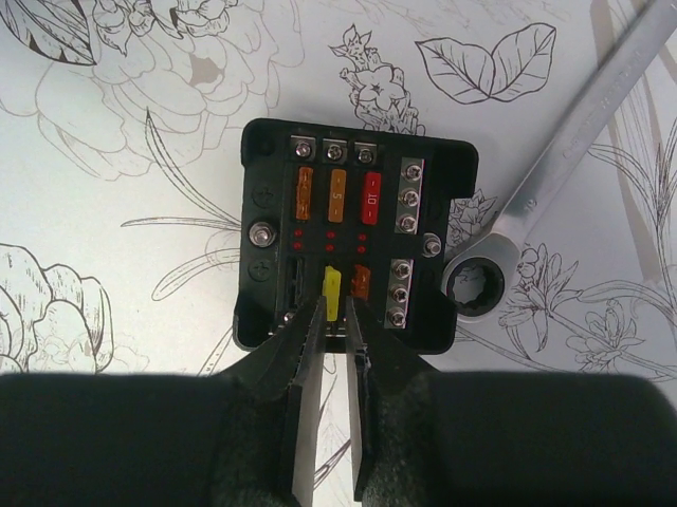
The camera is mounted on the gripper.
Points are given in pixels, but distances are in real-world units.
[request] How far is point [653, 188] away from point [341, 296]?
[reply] roughly 0.174 metres
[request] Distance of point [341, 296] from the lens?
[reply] Its depth is about 0.164 metres.
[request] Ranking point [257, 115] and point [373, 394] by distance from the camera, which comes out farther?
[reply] Point [257, 115].
